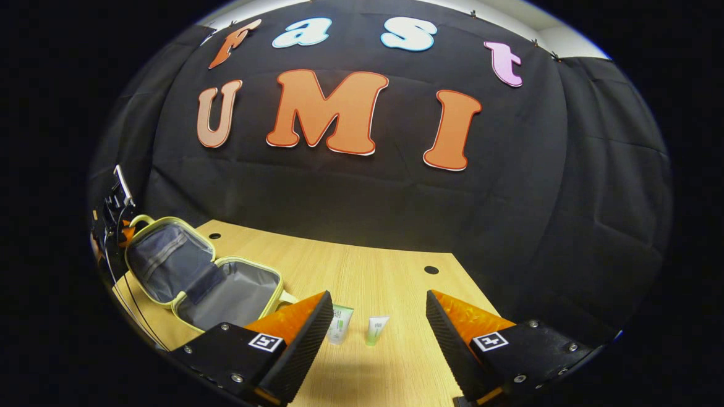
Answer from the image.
[request] Of the open suitcase at (227,297) and the tabletop at (375,275), which lies nearer to the camera?
[reply] The open suitcase.
[request] Of the point at (391,147) and the point at (295,234), which lies nearer to the camera?
[reply] The point at (391,147).
[request] Of the point at (431,265) and the point at (461,286), which lies nearer to the camera?
[reply] The point at (461,286).
[request] What is the distance between the open suitcase at (227,297) and the tabletop at (375,275), measured point to point?
[reply] 432 mm.
[request] Compute the depth of the point at (421,211) in camera coordinates.
[reply] 643 mm.
